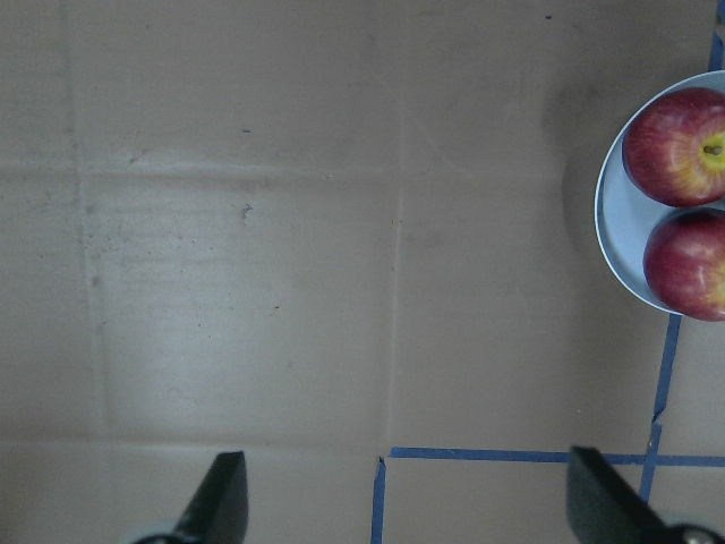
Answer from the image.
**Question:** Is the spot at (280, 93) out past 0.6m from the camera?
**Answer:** no

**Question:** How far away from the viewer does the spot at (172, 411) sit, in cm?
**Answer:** 45.2cm

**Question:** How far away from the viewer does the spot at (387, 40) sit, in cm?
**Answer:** 39.0cm

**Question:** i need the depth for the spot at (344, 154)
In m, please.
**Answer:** 0.407m

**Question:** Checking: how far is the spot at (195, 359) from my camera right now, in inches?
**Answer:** 17.4in

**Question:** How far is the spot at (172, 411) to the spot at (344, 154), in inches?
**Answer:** 10.3in

